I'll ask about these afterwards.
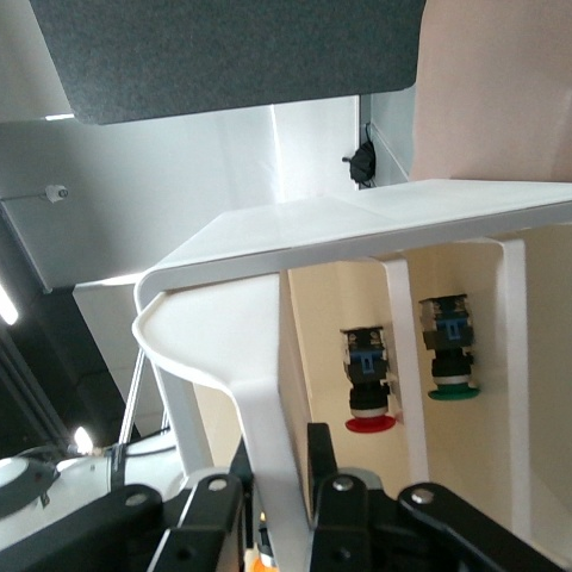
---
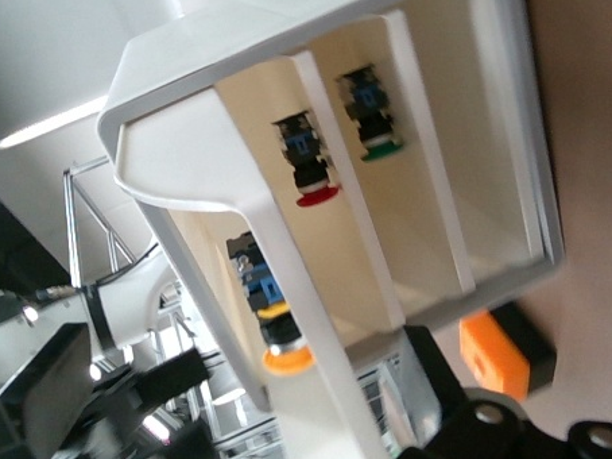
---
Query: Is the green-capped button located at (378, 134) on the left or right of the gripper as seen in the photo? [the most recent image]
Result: right
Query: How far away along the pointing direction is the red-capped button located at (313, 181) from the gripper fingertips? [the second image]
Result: 11.0 inches
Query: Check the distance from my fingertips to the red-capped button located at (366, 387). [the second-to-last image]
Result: 7.5 inches
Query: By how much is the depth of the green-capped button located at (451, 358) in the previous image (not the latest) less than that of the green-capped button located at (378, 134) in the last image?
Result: 3.8 inches
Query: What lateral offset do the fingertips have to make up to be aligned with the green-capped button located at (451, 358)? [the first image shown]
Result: right by 4.4 inches
